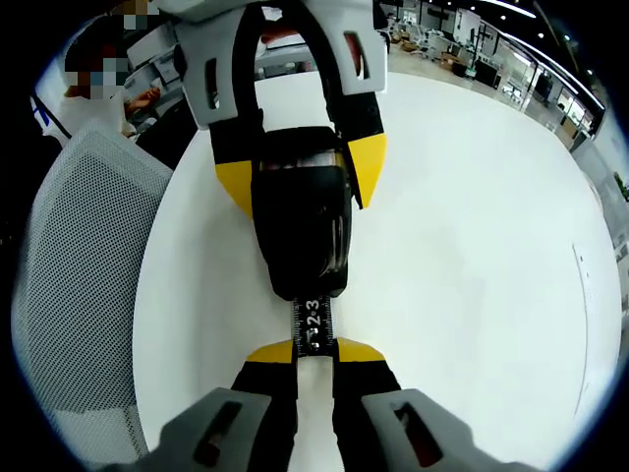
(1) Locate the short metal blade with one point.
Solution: <313, 329>
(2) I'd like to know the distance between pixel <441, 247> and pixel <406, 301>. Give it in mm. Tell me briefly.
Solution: roughly 54 mm
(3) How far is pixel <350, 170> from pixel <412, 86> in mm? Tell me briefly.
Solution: 353 mm
